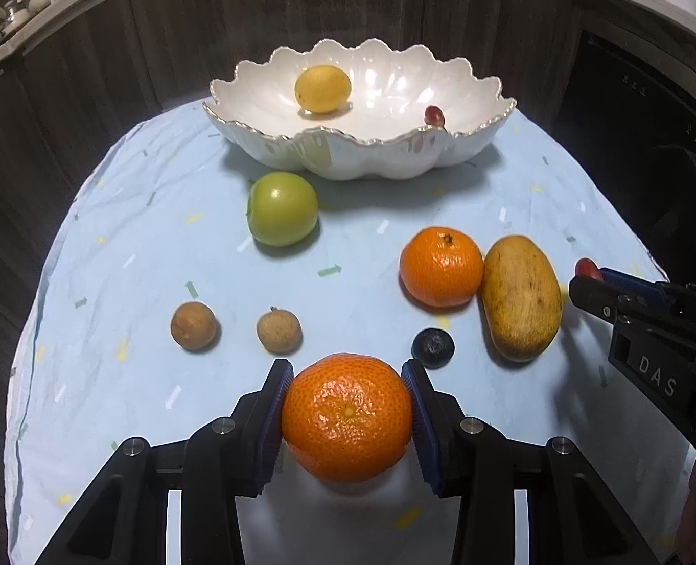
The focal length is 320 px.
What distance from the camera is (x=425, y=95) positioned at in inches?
12.41

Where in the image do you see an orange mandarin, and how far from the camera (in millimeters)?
(346, 418), 85 millimeters

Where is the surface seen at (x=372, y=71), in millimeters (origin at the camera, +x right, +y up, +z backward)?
(31, 264, -328)

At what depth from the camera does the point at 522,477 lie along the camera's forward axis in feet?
0.196

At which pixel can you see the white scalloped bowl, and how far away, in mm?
(350,155), 182 mm

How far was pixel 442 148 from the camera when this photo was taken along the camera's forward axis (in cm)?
18.8

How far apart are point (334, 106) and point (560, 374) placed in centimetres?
30.7

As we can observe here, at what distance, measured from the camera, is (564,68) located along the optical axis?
50.8cm

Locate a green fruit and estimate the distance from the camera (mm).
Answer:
[282,208], 176 mm

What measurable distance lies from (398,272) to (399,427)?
11.6cm

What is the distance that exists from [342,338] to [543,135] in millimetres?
334

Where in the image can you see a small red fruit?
(433, 115)

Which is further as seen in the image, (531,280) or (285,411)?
(531,280)

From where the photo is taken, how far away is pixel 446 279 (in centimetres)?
15.5

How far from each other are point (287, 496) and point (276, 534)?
20 mm

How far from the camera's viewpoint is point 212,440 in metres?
0.067

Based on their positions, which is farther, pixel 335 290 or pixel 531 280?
pixel 335 290

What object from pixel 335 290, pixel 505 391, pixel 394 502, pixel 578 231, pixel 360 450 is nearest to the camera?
pixel 360 450

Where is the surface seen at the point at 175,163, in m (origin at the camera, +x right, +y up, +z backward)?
(-0.176, 0.122, -0.269)

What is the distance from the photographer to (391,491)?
11.7cm

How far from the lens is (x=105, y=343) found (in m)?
0.156

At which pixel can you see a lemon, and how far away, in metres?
[322,89], 0.271 metres

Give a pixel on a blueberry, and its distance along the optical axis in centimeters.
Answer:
[432,347], 15.0 centimeters
